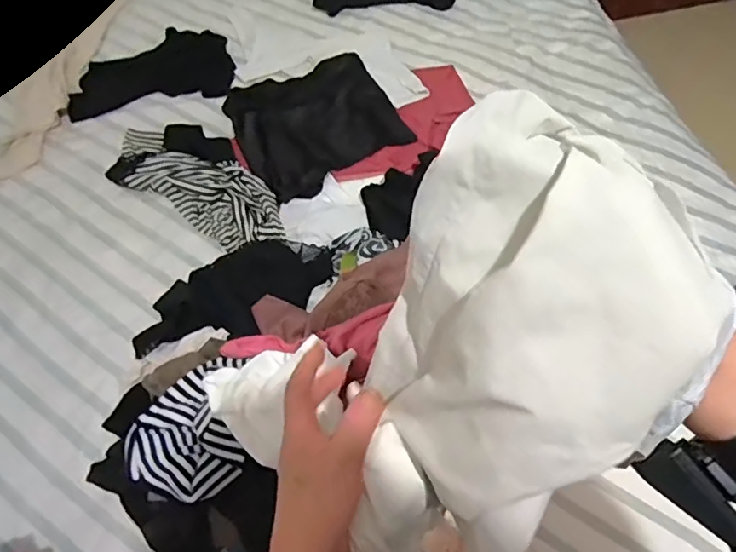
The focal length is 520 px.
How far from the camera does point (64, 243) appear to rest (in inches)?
40.49

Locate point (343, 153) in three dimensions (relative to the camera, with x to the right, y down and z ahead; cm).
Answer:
(-4.8, -24.2, 103.9)

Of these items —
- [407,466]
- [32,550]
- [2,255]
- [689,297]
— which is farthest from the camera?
[2,255]

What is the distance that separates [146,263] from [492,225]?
34.39 inches

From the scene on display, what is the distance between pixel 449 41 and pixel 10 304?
1.115 metres

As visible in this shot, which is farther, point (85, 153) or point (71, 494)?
point (85, 153)

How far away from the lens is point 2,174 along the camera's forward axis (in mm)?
1115

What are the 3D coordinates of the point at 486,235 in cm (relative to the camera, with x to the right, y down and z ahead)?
(6.5, -2.2, 28.5)

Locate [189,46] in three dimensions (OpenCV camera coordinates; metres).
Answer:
(-0.431, -0.554, 1.267)

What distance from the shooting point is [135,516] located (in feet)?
2.515

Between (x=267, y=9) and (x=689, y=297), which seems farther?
(x=267, y=9)

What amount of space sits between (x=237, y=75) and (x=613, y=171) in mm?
1156

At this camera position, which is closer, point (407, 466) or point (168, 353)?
point (407, 466)

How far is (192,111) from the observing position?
119.3cm

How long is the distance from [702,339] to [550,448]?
91mm

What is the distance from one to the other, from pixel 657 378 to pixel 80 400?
2.941 feet

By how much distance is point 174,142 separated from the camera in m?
1.102

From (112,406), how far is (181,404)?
0.592 ft

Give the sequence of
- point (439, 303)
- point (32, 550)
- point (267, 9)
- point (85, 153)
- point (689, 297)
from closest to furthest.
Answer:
1. point (689, 297)
2. point (439, 303)
3. point (32, 550)
4. point (85, 153)
5. point (267, 9)

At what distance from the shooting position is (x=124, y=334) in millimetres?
934

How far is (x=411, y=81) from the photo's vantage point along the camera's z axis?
1214mm

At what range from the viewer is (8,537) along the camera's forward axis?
2.561 ft

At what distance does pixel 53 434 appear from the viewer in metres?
0.849
